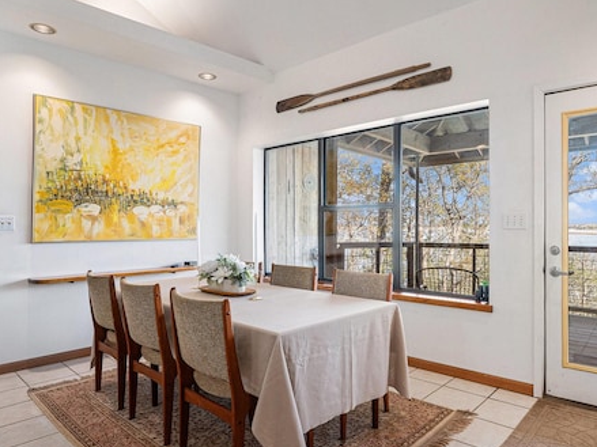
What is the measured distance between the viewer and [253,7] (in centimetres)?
399

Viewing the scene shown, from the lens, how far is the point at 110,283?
276cm

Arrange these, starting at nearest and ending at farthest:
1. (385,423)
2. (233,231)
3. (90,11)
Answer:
(385,423) → (90,11) → (233,231)

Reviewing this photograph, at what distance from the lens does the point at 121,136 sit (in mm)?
4272

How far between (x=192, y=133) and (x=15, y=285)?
7.15 ft

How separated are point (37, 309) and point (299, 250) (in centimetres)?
245

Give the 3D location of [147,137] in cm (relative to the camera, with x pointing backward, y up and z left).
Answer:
(-445, 85, 149)

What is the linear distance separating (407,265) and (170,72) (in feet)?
10.1

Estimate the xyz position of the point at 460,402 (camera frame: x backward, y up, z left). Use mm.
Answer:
(-2711, -1202, -1086)

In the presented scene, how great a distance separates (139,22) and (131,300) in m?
2.68

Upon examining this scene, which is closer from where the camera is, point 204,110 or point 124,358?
point 124,358

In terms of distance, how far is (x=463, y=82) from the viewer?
315cm

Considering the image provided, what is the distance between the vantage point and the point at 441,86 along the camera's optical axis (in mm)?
3284

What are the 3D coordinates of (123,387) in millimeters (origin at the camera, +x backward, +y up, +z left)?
(-2812, -1057, 1109)

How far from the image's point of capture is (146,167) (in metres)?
4.43

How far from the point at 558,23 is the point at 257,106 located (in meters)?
3.16

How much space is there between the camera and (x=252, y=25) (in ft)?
13.7

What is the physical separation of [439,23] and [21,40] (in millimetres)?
3394

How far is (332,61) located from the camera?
13.5ft

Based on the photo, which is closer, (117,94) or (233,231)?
(117,94)

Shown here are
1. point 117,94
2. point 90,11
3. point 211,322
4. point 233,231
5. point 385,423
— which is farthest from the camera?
point 233,231

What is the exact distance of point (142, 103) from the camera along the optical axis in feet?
14.6

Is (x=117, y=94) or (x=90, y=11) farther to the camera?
(x=117, y=94)
